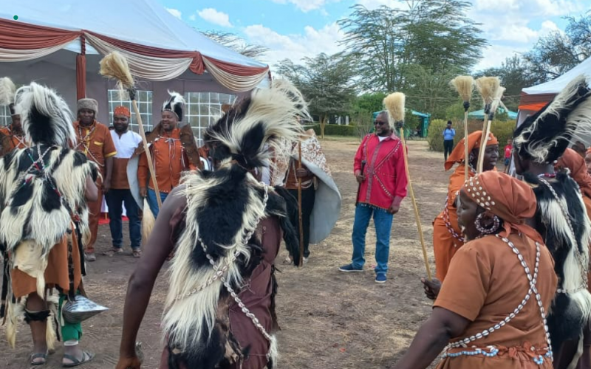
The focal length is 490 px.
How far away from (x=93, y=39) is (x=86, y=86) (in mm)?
3488

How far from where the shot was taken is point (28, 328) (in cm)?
439

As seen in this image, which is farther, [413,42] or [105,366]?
[413,42]

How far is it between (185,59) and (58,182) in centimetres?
471

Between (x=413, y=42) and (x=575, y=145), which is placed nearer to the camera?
(x=575, y=145)

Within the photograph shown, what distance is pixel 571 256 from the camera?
9.25ft

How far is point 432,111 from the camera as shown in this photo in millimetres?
39844

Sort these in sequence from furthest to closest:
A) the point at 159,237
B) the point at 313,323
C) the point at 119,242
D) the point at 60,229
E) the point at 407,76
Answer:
1. the point at 407,76
2. the point at 119,242
3. the point at 313,323
4. the point at 60,229
5. the point at 159,237

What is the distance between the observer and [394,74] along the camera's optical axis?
45.6 meters

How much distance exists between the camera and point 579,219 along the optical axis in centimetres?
288

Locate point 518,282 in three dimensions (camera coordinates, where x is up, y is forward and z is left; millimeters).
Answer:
(-358, 1807, -815)

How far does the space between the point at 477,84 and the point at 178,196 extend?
2848mm

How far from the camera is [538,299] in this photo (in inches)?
72.4

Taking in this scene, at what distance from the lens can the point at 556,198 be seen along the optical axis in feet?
9.08

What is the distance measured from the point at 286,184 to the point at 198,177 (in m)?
4.27

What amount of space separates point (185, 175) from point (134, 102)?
1.58 metres

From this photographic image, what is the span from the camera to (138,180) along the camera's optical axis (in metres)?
6.35

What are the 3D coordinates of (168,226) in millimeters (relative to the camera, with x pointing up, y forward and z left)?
(-149, 1736, 448)

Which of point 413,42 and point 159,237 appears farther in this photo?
point 413,42

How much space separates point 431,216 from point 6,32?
7.78 m

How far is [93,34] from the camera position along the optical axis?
21.9ft

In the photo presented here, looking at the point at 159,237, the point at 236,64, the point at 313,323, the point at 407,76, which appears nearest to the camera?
the point at 159,237

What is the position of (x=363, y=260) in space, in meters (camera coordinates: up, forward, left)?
(-0.95, 6.17, -0.85)
